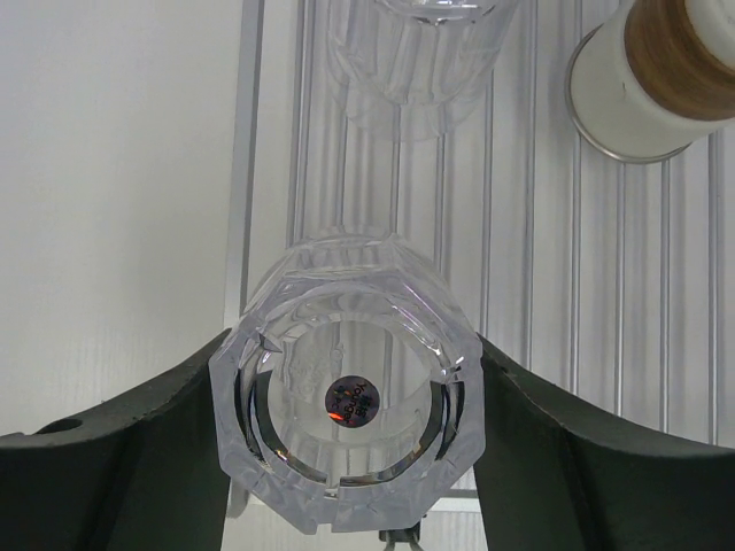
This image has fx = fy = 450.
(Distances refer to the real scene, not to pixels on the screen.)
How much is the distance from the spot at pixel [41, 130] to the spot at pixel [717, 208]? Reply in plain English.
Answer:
It's about 41.5 cm.
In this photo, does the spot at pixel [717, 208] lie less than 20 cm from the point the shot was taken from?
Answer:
No
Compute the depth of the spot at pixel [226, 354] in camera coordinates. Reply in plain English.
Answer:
Around 10.3 cm.
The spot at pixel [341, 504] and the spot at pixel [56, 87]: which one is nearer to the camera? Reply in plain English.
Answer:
The nearer one is the spot at pixel [341, 504].
